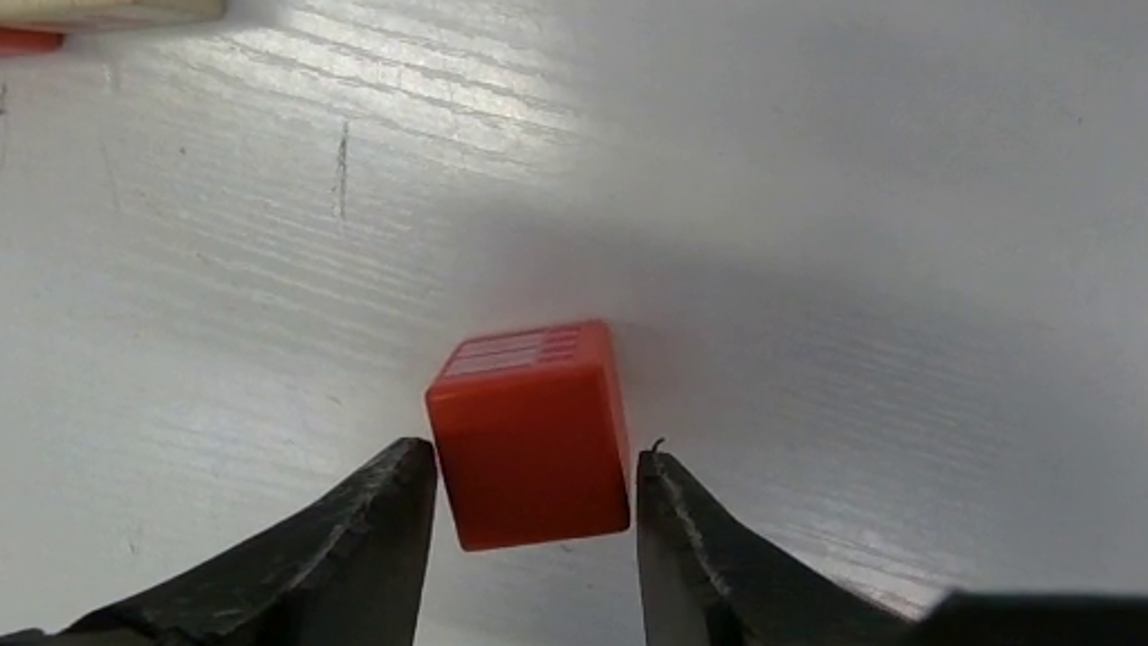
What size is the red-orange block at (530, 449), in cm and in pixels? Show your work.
Real size: about 3.7 cm
Endpoints: (513, 332), (545, 541)
Size in pixels = sqrt((545 - 513)^2 + (541 - 332)^2) = 211 px
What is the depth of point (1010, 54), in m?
0.15
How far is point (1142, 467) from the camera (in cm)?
16.8
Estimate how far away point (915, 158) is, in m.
0.15
